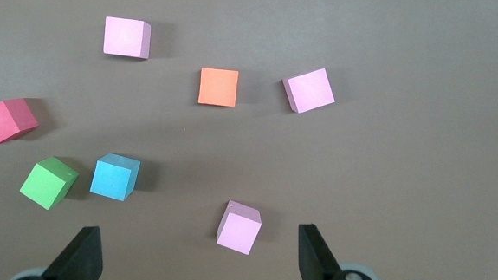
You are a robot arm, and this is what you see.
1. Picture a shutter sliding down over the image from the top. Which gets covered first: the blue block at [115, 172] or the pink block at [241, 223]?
the blue block
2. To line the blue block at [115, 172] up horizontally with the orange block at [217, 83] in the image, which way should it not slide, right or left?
left
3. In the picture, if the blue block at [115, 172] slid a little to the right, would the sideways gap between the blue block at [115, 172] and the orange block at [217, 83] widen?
no
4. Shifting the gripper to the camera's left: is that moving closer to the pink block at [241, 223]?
no
